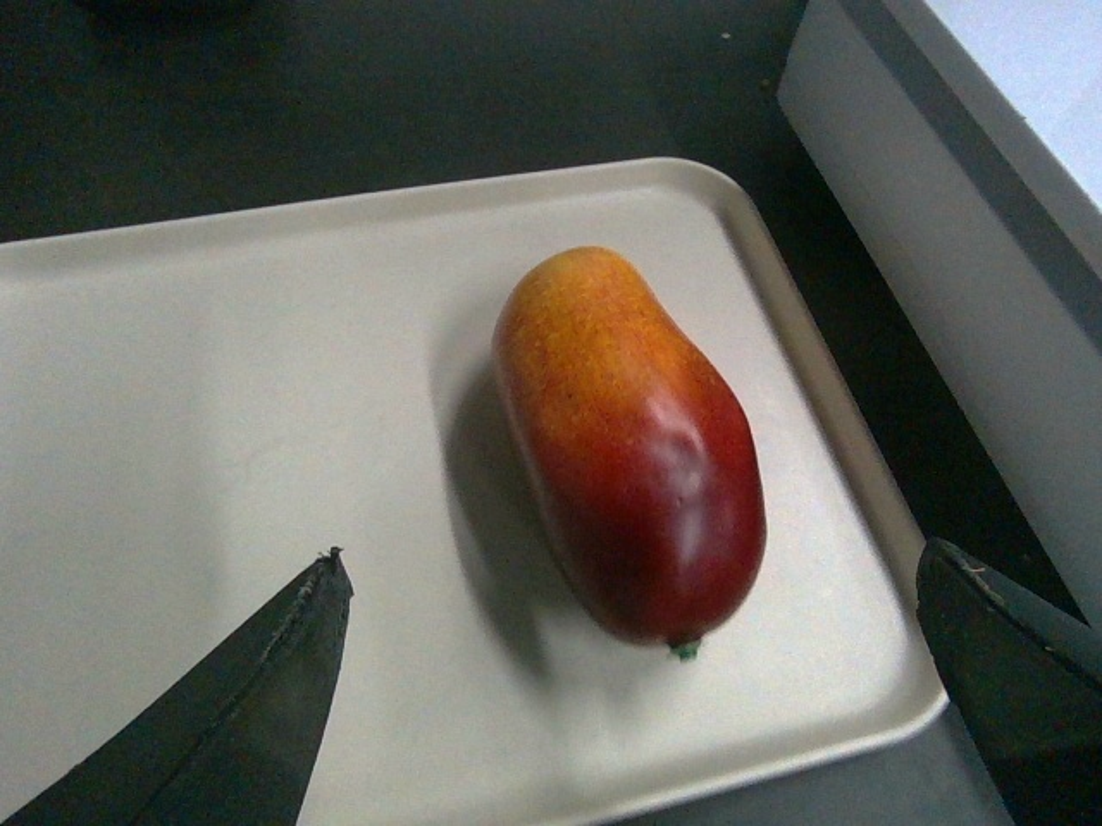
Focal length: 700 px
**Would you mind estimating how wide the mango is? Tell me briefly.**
Somewhere near 5.7 cm.

